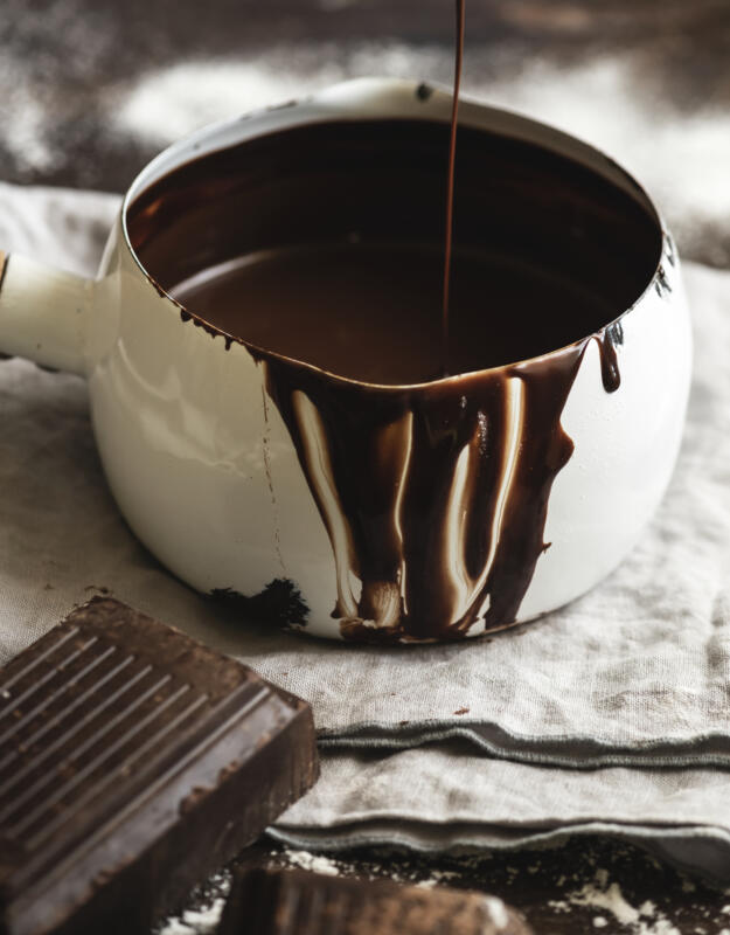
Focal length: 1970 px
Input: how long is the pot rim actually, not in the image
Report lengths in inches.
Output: around 5.1 inches
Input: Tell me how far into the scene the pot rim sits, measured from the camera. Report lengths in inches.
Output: around 20.0 inches
